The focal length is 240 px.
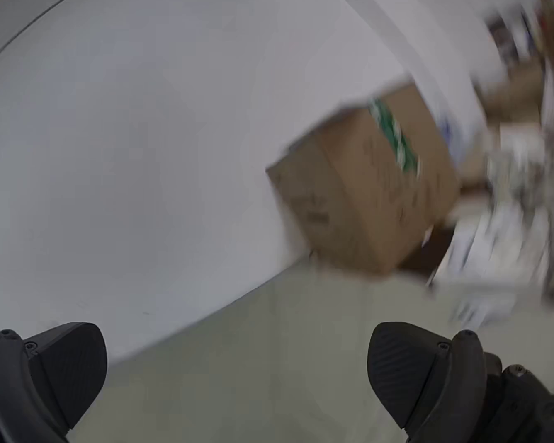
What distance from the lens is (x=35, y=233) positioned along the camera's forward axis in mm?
843

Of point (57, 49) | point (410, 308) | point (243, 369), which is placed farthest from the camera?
point (57, 49)

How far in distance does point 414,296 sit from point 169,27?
5.954ft

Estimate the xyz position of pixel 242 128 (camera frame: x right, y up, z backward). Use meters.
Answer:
(-0.171, 0.490, -1.163)

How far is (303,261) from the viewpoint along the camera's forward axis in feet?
4.114

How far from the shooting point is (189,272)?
1.098m

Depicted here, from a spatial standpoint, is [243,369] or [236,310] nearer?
[243,369]

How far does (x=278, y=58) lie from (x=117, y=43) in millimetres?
1044

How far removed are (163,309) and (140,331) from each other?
7.74 inches

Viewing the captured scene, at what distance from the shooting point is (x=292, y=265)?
4.072ft

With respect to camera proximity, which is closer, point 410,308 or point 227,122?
point 410,308

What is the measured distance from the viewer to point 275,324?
777 mm

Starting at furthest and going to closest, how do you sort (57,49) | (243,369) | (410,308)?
(57,49), (243,369), (410,308)

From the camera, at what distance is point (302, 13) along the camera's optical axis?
1.256 meters

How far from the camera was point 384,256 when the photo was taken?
26.91 inches

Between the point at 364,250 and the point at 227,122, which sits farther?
the point at 227,122

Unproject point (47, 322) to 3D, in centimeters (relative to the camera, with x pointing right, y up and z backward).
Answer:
(-131.5, -63.1, -84.3)

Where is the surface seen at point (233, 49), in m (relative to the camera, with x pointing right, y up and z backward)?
(-0.218, 1.027, -1.140)

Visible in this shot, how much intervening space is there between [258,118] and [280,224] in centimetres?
57.6

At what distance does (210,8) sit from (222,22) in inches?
6.56

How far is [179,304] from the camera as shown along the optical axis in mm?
1079

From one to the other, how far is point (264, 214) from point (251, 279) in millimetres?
345

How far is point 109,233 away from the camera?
985 millimetres
